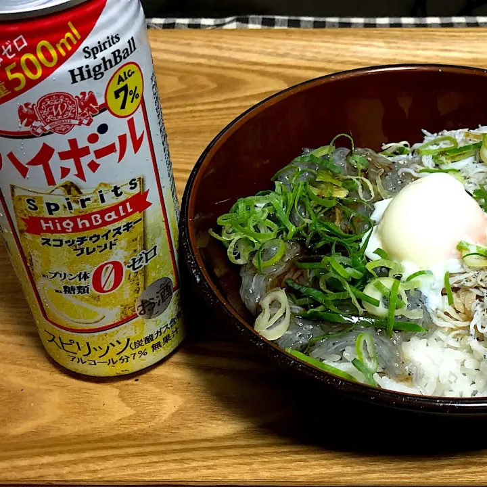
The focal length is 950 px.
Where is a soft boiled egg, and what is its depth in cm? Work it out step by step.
Position in the image: (429, 229)
Opposite edges: (370, 259), (471, 197)
Size in pixels = √((471 − 370)² + (259 − 197)²) = 119 px
Actual size ≈ 5.0 cm
Depth = focal length × actual size ÷ size in pixels = 950 × 5.0 ÷ 119 = 39.9 cm
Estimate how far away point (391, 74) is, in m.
0.45
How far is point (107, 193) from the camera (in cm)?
33.4
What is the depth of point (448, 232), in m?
0.40
